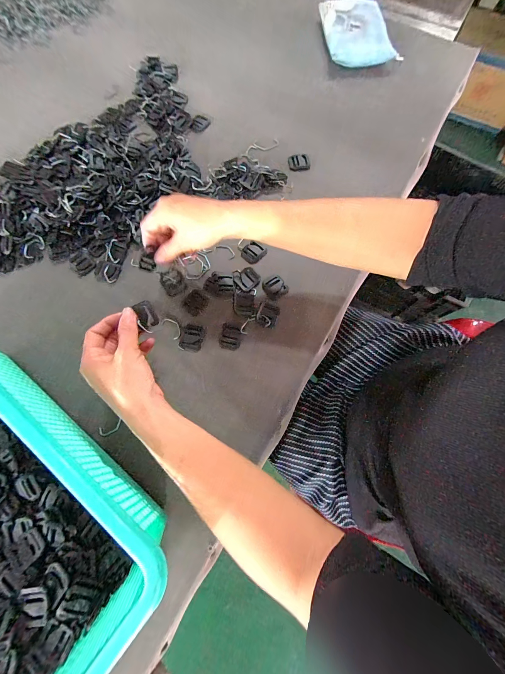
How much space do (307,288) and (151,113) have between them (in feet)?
1.411

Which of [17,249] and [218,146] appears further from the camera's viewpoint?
[218,146]

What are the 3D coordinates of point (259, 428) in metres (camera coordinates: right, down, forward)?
(0.009, 0.121, 0.344)

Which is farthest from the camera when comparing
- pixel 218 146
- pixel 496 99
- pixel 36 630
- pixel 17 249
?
pixel 496 99

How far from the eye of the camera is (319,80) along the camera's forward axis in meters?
0.508

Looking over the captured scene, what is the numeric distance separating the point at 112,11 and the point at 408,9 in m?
1.185

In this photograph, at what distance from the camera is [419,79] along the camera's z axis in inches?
19.67

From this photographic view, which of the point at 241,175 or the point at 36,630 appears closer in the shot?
the point at 36,630

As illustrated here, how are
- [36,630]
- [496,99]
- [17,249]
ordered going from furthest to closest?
[496,99]
[17,249]
[36,630]

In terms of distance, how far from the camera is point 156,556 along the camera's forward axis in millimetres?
201

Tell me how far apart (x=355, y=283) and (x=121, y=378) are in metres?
0.325

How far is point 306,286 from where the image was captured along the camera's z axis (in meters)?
0.387

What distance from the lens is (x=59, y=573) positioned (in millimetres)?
268

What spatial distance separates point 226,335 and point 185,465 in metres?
0.180

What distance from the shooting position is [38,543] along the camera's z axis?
0.277 metres

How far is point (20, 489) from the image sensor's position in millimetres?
298

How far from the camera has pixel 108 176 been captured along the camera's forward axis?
417 millimetres

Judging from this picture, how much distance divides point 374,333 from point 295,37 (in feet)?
1.956

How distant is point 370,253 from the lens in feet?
0.935

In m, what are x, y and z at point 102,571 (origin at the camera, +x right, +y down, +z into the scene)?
(-0.156, 0.243, 0.271)

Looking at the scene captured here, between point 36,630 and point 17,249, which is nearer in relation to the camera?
point 36,630

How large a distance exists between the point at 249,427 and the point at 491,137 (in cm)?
163.5

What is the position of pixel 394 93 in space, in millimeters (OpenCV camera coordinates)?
(270, -463, 498)
